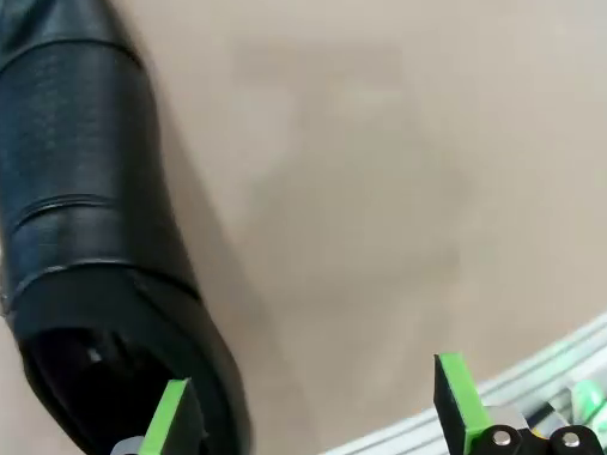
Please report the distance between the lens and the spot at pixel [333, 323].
9.0 in

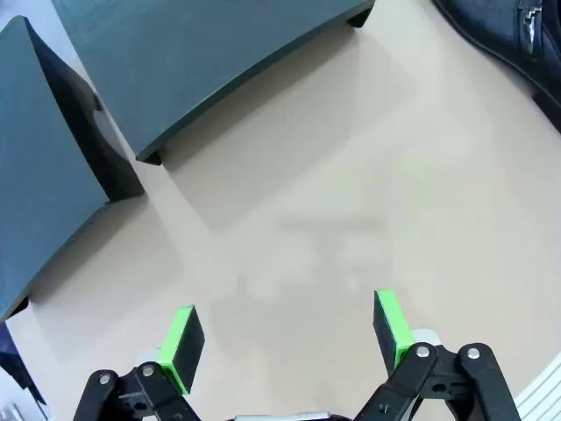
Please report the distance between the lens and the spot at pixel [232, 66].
7.9 in

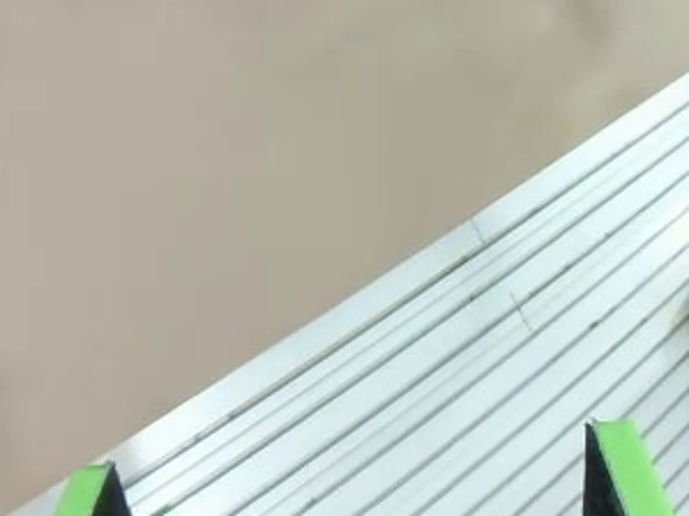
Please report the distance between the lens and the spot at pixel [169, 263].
18.2 in

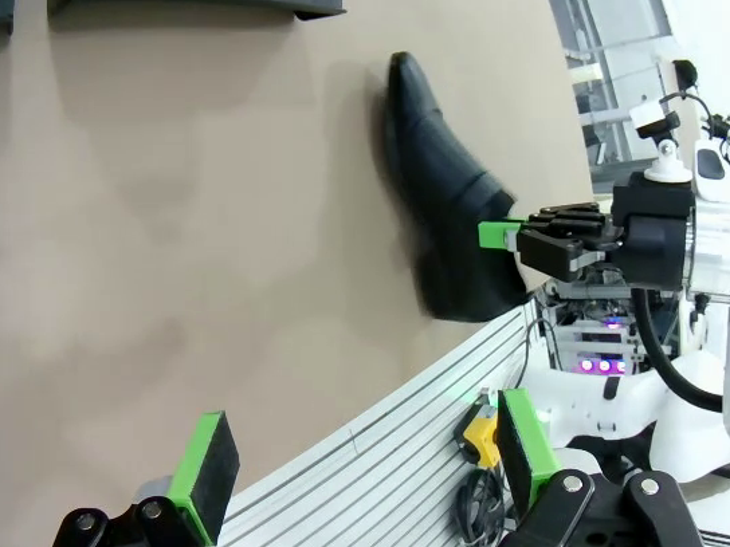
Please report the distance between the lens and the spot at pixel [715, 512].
87.1 in

